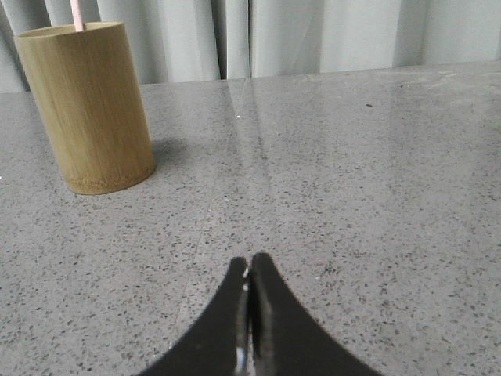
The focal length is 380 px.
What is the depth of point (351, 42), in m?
0.643
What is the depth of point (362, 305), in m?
0.198
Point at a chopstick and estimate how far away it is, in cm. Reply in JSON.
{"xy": [77, 12], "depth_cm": 32.5}
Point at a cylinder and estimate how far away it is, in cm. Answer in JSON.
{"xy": [88, 106], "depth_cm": 29.1}
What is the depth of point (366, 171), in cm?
32.5
